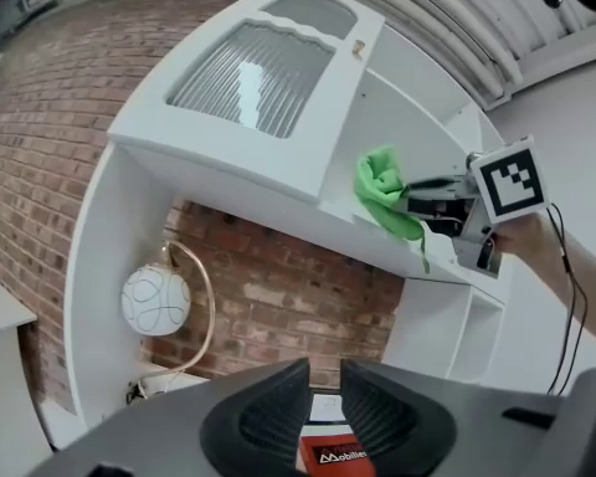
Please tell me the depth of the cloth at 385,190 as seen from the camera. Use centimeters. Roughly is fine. about 22 cm
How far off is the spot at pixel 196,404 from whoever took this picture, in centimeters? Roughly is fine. about 4 cm
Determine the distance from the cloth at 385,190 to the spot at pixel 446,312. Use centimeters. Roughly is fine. about 37 cm
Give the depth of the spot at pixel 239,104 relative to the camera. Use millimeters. about 231 mm
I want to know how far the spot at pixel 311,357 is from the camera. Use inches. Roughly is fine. about 21 in
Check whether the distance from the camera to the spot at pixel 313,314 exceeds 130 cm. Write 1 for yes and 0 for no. 0
